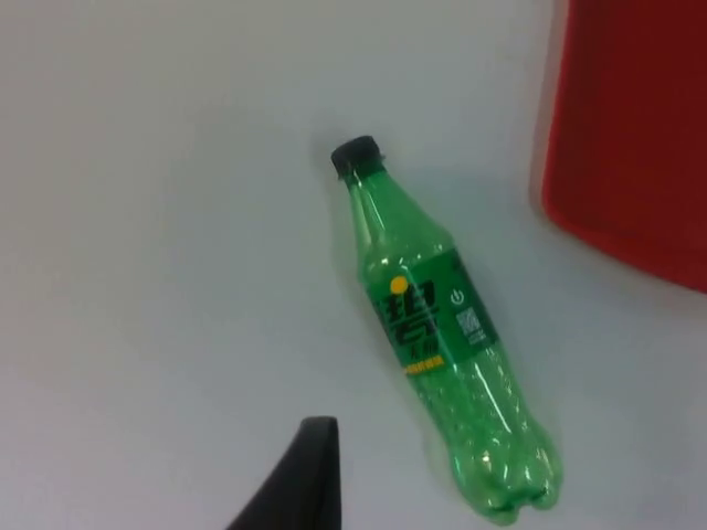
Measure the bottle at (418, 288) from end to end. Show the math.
True span ≈ 23.4 cm
Endpoints: (347, 142), (523, 504)
Span in the image = √((523 − 347)² + (504 − 142)²) = 403 px
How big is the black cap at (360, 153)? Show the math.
True span ≈ 2.9 cm
Endpoints: (332, 163), (378, 148)
Span in the image = √((378 − 332)² + (163 − 148)²) = 48 px
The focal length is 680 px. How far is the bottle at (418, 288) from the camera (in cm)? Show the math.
Depth = focal length × true span / span in the image = 680 × 23.4 / 403 = 39.5 cm
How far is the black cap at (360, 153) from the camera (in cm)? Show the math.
Depth = focal length × true span / span in the image = 680 × 2.9 / 48 = 41.1 cm
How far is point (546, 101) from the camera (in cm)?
48.0
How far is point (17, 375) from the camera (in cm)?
37.4
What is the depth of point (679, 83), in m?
0.507
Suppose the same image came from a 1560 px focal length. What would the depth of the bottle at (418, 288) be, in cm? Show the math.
Depth = focal length × true span / span in the image = 1560 × 23.4 / 403 = 90.6 cm
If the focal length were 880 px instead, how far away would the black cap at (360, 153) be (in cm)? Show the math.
Depth = focal length × true span / span in the image = 880 × 2.9 / 48 = 53.2 cm
